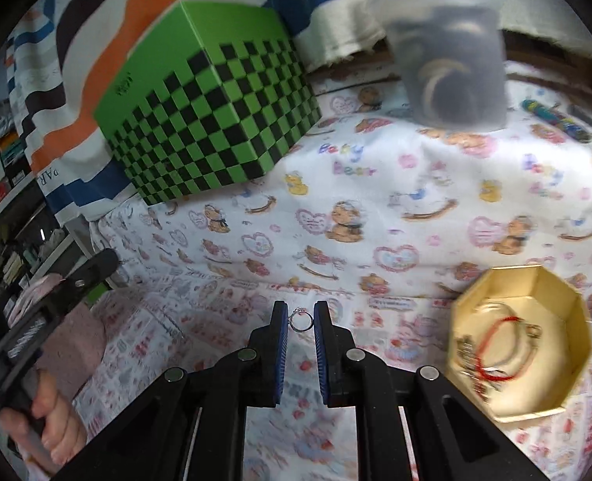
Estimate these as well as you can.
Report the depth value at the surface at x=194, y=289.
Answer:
~319 millimeters
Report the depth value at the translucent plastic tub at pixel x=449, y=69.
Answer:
~88 millimeters
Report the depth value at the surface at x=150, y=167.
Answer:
~181 millimeters
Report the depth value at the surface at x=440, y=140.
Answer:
~107 millimeters
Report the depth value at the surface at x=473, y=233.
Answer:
~133 millimeters
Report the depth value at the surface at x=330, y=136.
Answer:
~160 millimeters
